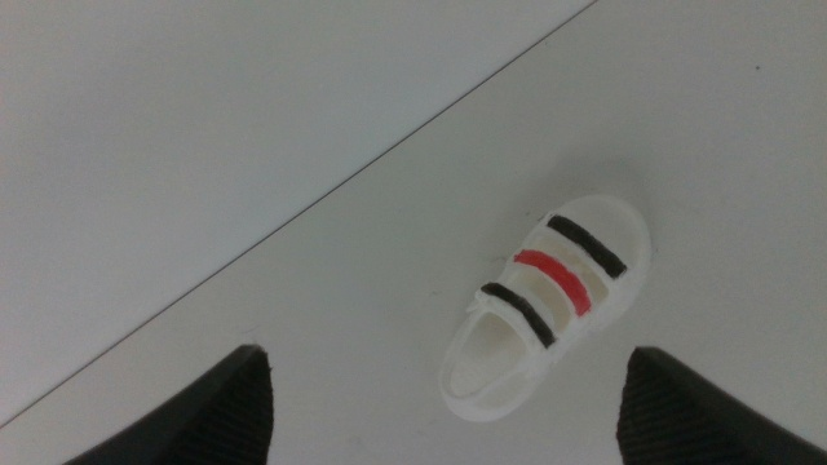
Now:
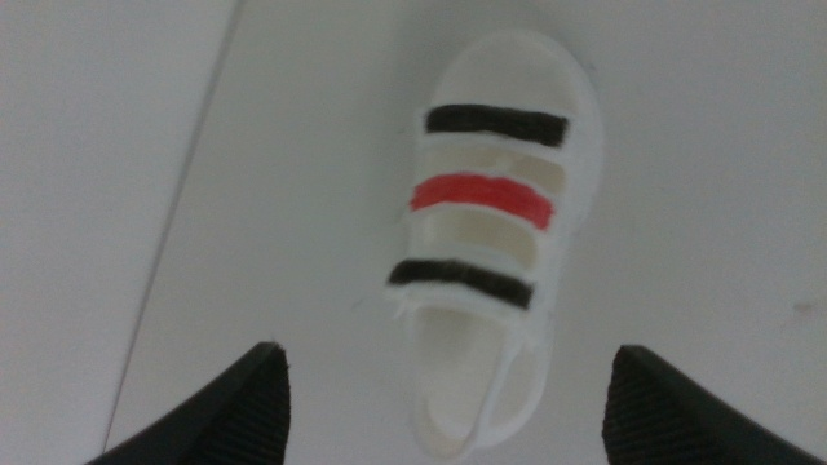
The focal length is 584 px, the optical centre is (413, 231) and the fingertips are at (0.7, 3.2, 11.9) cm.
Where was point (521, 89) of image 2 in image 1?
[612, 236]
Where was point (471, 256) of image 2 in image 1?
[533, 302]
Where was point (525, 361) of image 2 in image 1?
[519, 381]
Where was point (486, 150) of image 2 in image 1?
[573, 255]
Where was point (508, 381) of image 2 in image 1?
[503, 386]
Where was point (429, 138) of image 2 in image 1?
[545, 229]
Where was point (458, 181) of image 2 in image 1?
[549, 261]
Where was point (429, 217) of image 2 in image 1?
[520, 269]
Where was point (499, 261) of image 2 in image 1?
[546, 314]
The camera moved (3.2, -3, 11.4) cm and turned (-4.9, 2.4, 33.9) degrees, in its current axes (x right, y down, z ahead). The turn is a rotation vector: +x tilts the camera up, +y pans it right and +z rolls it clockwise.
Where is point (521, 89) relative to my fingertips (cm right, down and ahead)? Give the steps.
Same point in image 1: (612, 236)
Lens distortion: small
Corrected for the turn = (612, 236) rotated by (4.9, -2.4, -33.9) degrees = (543, 84)
Parallax in x = 543 − 521 = 22 px
Pixels from centre = 543 − 413 = 130 px
Depth = (focal length × move right − pixels from centre × move ahead) / parallax = (584 × 3.2 − 130 × 11.4) / 22 = (1868.8 − 1482) / 22 = 386.8 / 22 = 17.6 cm
Right of the camera = (x − centre x) × depth / focal length = (521 − 413) × 17.6 / 584 = 3.3 cm
Down from the camera = (y − centre y) × depth / focal length = (89 − 231) × 17.6 / 584 = -4.3 cm
Offset = (right, down, depth) − fingertips = (3.3, -4.3, 17.6) − (0.7, 3.2, 11.9) = (2.6, -7.5, 5.7) cm
Between the fingers? no
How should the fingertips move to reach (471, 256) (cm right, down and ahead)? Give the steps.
Same point in image 1: (533, 302)
Lens distortion: small
Corrected for the turn = (533, 302) rotated by (4.9, -2.4, -33.9) degrees = (514, 183)
Parallax in y = 183 − 256 = -73 px
Pixels from centre = 183 − 231 = -48 px
Depth = (focal length × move down − pixels from centre × move ahead) / parallax = (584 × (-3) − (-48) × 11.4) / (-73) = (-1752 − (-547.2)) / (-73) = -1204.8 / (-73) = 16.5 cm
Right of the camera = (x − centre x) × depth / focal length = (471 − 413) × 16.5 / 584 = 1.6 cm
Down from the camera = (y − centre y) × depth / focal length = (256 − 231) × 16.5 / 584 = 0.7 cm
Offset = (right, down, depth) − fingertips = (1.6, 0.7, 16.5) − (0.7, 3.2, 11.9) = (0.9, -2.5, 4.6) cm
Between the fingers? no
